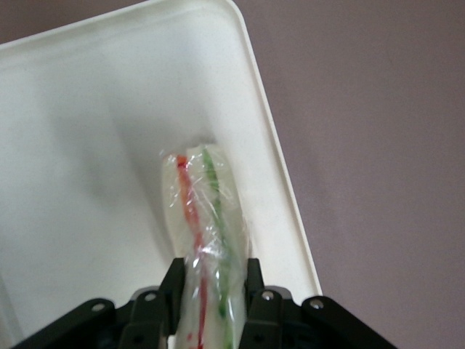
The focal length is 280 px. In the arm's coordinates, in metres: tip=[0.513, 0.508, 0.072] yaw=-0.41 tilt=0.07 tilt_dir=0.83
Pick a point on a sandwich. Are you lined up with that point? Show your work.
Sandwich: pixel (205, 226)
Where the gripper would land: (218, 271)
Error right in the picture ≈ -0.007 m
Error up in the picture ≈ 0.025 m
Picture right, in the arm's axes = (cos(yaw), sin(yaw)) = (cos(-0.41), sin(-0.41)) = (0.917, -0.399)
Picture up, in the arm's axes = (-sin(yaw), cos(yaw)) = (0.399, 0.917)
Move = error right × picture right + error up × picture up = -0.007 × (0.917, -0.399) + 0.025 × (0.399, 0.917) = (0.004, 0.026) m
Target = tip + move = (0.513, 0.508) + (0.004, 0.026) = (0.517, 0.534) m
Length of the move = √(0.004² + 0.026²) = 0.026 m
Lined up (within 0.02 m)? 0.026 ≥ 0.02, so no
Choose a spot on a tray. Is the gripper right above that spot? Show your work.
Tray: pixel (88, 131)
Where the gripper would land: (218, 271)
Error right in the picture ≈ -0.106 m
Error up in the picture ≈ 0.086 m
Picture right, in the arm's axes = (cos(yaw), sin(yaw)) = (cos(-0.41), sin(-0.41)) = (0.917, -0.399)
Picture up, in the arm's axes = (-sin(yaw), cos(yaw)) = (0.399, 0.917)
Move = error right × picture right + error up × picture up = -0.106 × (0.917, -0.399) + 0.086 × (0.399, 0.917) = (-0.063, 0.121) m
Target = tip + move = (0.513, 0.508) + (-0.063, 0.121) = (0.450, 0.629) m
Length of the move = √((-0.063)² + 0.121²) = 0.136 m
Lined up (within 0.02 m)? 0.136 ≥ 0.02, so no
